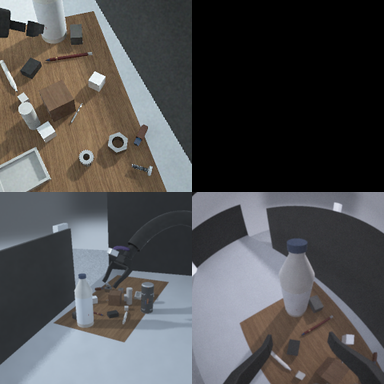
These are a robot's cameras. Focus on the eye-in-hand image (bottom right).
[request] lateral delta fingertips to the block at pixel (293, 347)
In meters, please.
[reply] 0.008 m to the left.
[request] State the lateral offset of the bottle at pixel (296, 278) with respect to the gripper tips. In meters, please.
[reply] 0.004 m to the left.
[request] would 0.027 m of forward travel leave the gripper short of the cube at pixel (332, 370)
[reply] No.
[request] The cube at pixel (332, 370) sits on which side of the fingers, left or right?
[reply] Right.
[request] I want to point straight at the block at pixel (293, 347). In my camera view, up or down?
[reply] Down.
[request] In the gripper's frame, what's the up/down move from the current aim to the cube at pixel (332, 370) (meters)?
[reply] 0.118 m down.
[request] Along the direction of approach, how far does the block at pixel (293, 347) lie ahead of the tips (meters)?
[reply] About 0.087 m.
